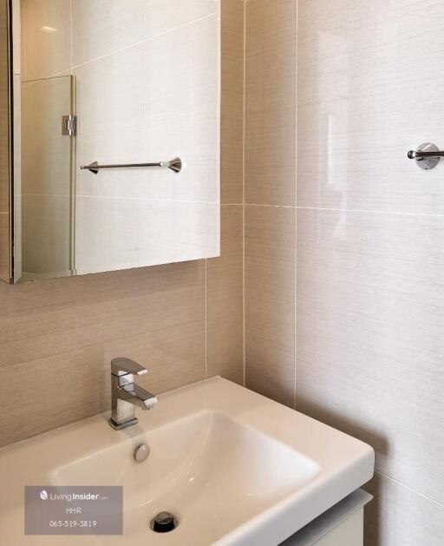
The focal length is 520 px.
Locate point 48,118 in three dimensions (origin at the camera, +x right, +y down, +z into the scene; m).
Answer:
(-0.34, -0.30, 1.00)

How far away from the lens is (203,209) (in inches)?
50.7

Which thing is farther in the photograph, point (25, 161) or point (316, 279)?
point (316, 279)

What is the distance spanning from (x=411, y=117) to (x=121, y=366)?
796 mm

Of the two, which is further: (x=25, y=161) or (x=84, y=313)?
(x=84, y=313)

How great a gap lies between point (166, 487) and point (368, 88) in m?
0.97

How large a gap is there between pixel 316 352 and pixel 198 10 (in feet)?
2.86

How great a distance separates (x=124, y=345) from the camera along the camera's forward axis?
1.23m

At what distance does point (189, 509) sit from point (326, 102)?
0.95 m

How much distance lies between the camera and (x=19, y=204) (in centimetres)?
98

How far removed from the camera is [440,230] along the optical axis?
3.33 feet

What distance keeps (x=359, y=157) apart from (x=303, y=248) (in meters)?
0.26

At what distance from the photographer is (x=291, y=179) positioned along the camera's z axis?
129 centimetres

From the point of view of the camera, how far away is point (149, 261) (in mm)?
1196

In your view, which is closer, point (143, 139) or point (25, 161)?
point (25, 161)

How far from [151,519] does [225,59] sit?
1.12 metres

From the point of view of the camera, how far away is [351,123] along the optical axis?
1146mm

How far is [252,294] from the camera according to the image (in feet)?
4.74

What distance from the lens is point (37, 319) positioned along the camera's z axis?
109 centimetres

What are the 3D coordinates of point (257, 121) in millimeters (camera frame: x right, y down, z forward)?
(93, -400, 1370)

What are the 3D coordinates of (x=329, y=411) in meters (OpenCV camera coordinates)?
(0.26, 0.34, 1.27)
